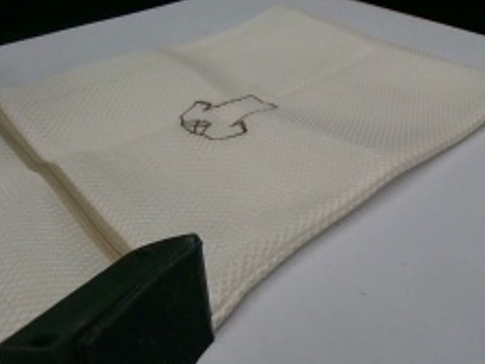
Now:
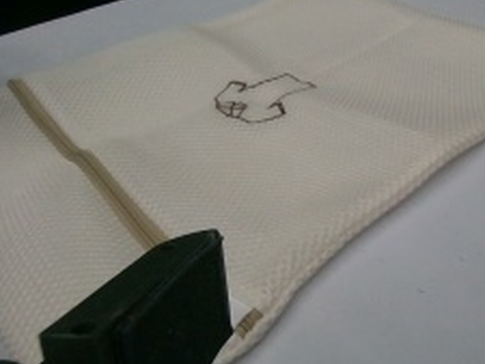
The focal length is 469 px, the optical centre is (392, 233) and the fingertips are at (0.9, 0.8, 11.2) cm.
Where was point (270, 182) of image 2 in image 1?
[228, 193]
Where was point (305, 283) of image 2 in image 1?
[255, 285]
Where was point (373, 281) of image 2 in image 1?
[320, 283]
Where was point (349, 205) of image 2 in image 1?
[300, 215]
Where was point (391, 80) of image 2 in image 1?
[349, 103]
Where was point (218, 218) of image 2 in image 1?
[176, 226]
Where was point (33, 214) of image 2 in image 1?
out of view
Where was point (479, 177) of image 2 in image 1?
[424, 191]
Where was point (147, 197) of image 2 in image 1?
[109, 206]
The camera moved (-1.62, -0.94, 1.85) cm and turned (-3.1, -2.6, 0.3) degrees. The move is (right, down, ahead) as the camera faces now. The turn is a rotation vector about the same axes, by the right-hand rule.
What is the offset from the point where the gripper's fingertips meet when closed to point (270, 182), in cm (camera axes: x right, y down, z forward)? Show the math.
In image 1: (228, 193)
Lens distortion: small
Without the rotation = (228, 193) rotated by (3.1, 2.6, -0.3) degrees = (250, 169)
Parallax in x = 250 - 270 = -20 px
Pixels from centre = 250 - 392 = -142 px
Depth = (focal length * move right - pixels from centre * move ahead) / parallax = (469 * (-1.62) - (-142) * 1.85) / (-20) = (-759.78 - (-262.7)) / (-20) = -497.08 / (-20) = 24.9 cm
Right of the camera = (x - centre x) * depth / focal length = (270 - 392) * 24.9 / 469 = -6.5 cm
Down from the camera = (y - centre y) * depth / focal length = (182 - 233) * 24.9 / 469 = -2.7 cm
Offset = (right, down, depth) - fingertips = (-6.5, -2.7, 24.9) - (0.9, 0.8, 11.2) = (-7.4, -3.5, 13.7) cm
Between the fingers? no
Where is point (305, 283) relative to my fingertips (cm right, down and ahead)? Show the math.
In image 1: (255, 285)
Lens distortion: small
Without the rotation = (255, 285) rotated by (3.1, 2.6, -0.3) degrees = (279, 260)
Parallax in x = 279 - 305 = -26 px
Pixels from centre = 279 - 392 = -113 px
Depth = (focal length * move right - pixels from centre * move ahead) / parallax = (469 * (-1.62) - (-113) * 1.85) / (-26) = (-759.78 - (-209.05)) / (-26) = -550.73 / (-26) = 21.2 cm
Right of the camera = (x - centre x) * depth / focal length = (305 - 392) * 21.2 / 469 = -3.9 cm
Down from the camera = (y - centre y) * depth / focal length = (283 - 233) * 21.2 / 469 = 2.3 cm
Offset = (right, down, depth) - fingertips = (-3.9, 2.3, 21.2) - (0.9, 0.8, 11.2) = (-4.8, 1.5, 10.0) cm
Between the fingers? no
